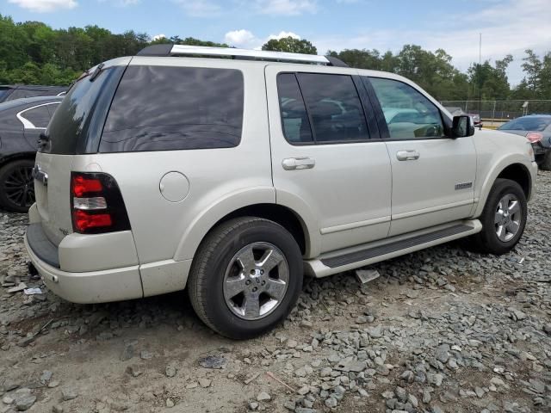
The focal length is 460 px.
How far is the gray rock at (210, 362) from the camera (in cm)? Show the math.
Endpoints: (199, 361), (225, 361)
Physical size: about 16.8 cm
Size in the image = 225 - 199 = 26 px
Depth = focal length * physical size / size in the image = 460 * 16.8 / 26 = 297.2 cm
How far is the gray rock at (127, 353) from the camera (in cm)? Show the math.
Endpoints: (133, 345), (122, 360)
Physical size: about 12.1 cm
Size in the image = sqrt((133 - 122)^2 + (360 - 345)^2) = 19 px
Depth = focal length * physical size / size in the image = 460 * 12.1 / 19 = 292.9 cm
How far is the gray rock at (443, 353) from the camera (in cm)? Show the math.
Endpoints: (443, 343), (443, 363)
Physical size: about 12.3 cm
Size in the image = 363 - 343 = 20 px
Depth = focal length * physical size / size in the image = 460 * 12.3 / 20 = 282.9 cm
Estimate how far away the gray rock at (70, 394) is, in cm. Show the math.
Endpoints: (61, 394), (77, 394)
Physical size: about 9.1 cm
Size in the image = 77 - 61 = 16 px
Depth = focal length * physical size / size in the image = 460 * 9.1 / 16 = 261.6 cm
